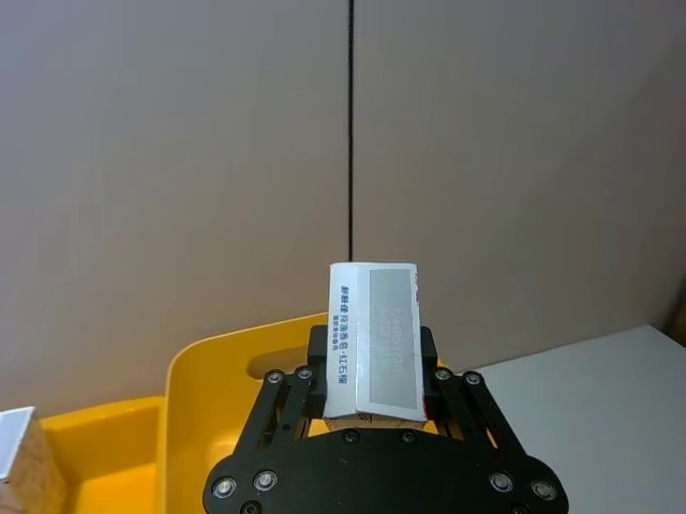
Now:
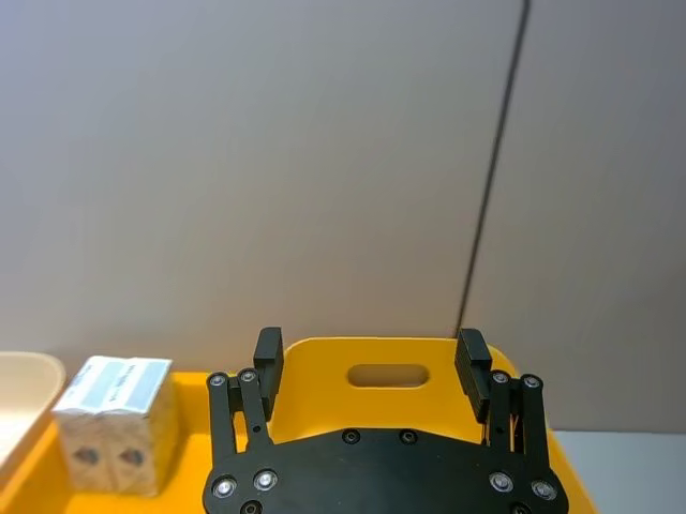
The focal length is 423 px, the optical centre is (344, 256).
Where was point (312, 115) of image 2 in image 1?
[144, 93]
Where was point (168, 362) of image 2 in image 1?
[31, 409]
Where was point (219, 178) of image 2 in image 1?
[45, 180]
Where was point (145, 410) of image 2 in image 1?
[7, 472]
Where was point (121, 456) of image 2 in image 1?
out of view
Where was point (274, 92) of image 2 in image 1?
[91, 70]
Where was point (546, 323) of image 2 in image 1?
[429, 273]
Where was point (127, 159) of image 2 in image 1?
out of view
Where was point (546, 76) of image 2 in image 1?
[381, 29]
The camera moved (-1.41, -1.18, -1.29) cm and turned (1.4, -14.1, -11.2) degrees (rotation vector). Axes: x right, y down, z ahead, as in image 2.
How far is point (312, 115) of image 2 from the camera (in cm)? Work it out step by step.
In image 1: (144, 93)
Lens distortion: small
Without the rotation = (144, 93) rotated by (-1.4, 14.1, 11.2) degrees = (291, 92)
Parallax in y = 92 - 115 = -23 px
Pixels from centre = 92 - 256 = -164 px
Depth = (focal length * move down - pixels from centre * move ahead) / parallax = (423 * (-1.18) - (-164) * (-1.29)) / (-23) = (-499.14 - 211.56) / (-23) = -710.7 / (-23) = 30.9 cm
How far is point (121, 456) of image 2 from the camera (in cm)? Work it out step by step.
In image 1: out of view, so can't triangulate
Depth ~ 33.7 cm
